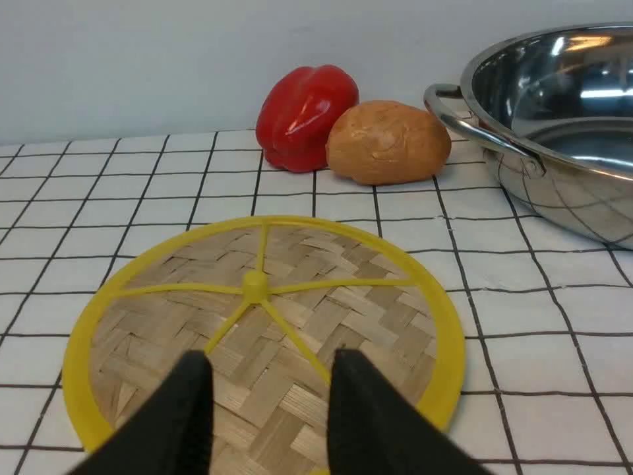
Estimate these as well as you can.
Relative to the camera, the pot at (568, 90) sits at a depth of 19.2 inches.
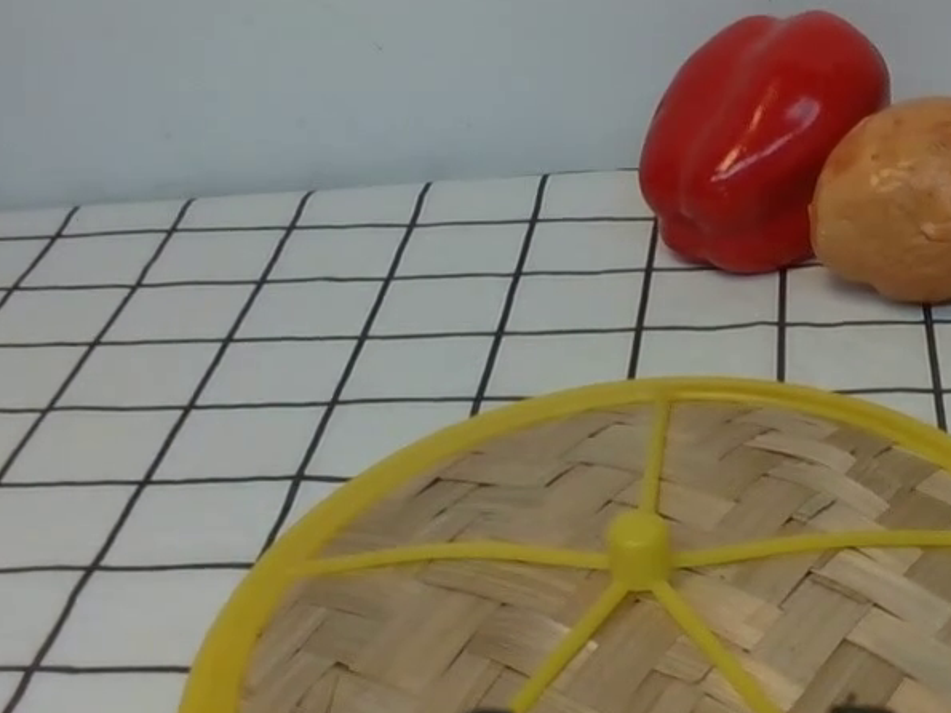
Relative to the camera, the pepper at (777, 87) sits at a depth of 17.9 inches.
